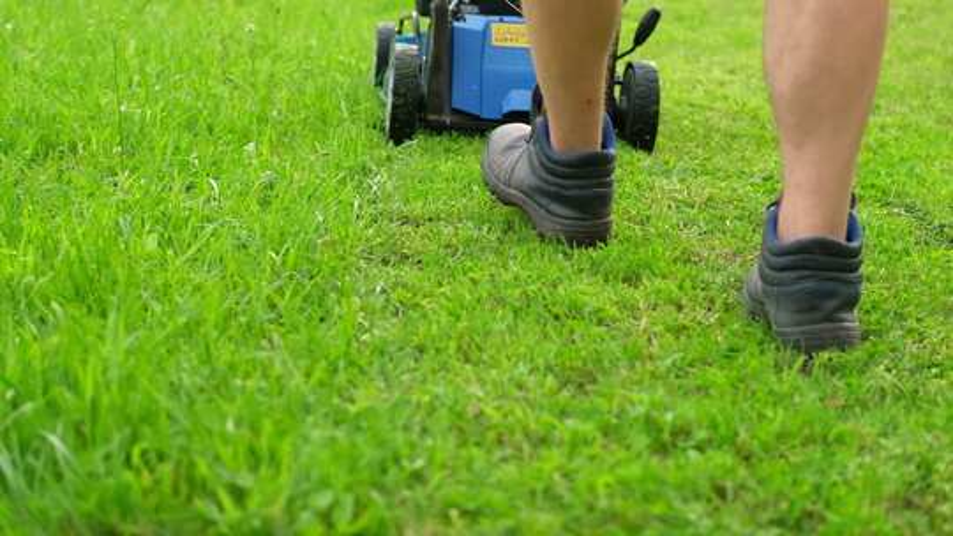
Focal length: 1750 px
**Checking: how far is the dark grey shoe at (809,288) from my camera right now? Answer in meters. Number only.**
1.81

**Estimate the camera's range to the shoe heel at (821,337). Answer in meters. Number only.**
1.82

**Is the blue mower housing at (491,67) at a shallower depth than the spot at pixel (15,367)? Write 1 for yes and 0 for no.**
0

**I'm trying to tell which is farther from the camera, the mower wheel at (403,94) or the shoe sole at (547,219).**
mower wheel

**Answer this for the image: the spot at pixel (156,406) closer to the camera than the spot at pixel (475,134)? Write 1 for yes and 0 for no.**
1

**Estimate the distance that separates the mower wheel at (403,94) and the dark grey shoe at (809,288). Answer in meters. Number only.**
1.08

